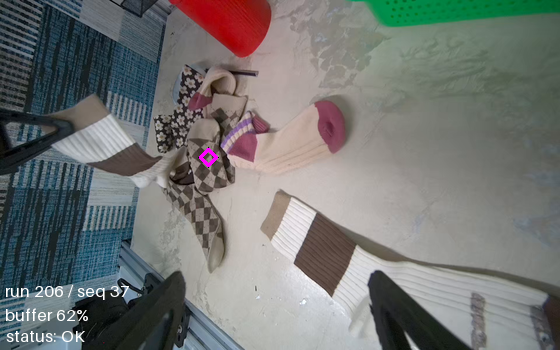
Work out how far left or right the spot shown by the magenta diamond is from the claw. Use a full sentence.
The left-right offset of the spot shown by the magenta diamond with respect to the end effector is 13.2cm left.
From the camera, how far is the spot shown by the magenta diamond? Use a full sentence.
The picture puts the spot shown by the magenta diamond at a depth of 37.5cm.
